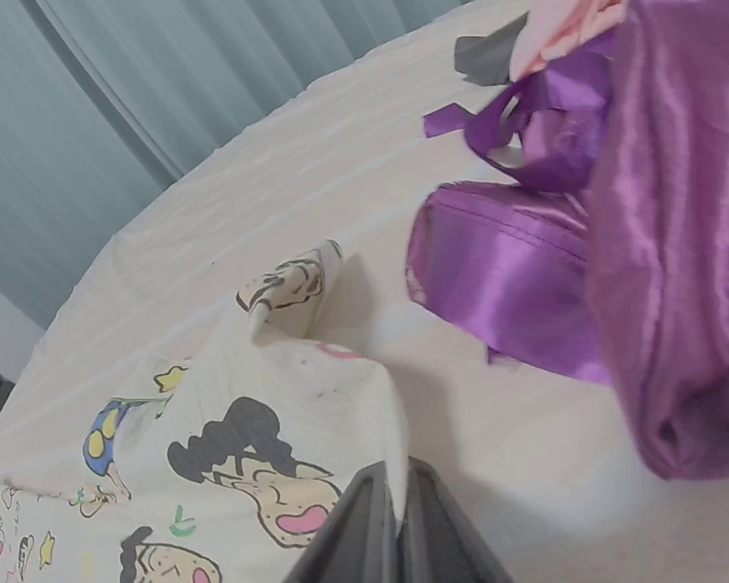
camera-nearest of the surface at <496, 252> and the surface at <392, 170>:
the surface at <496, 252>
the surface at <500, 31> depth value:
219 mm
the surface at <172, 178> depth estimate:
1285 mm
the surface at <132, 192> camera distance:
1268 mm
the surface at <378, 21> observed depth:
965 mm
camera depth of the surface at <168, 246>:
430 mm
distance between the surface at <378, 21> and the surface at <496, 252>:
1239 mm
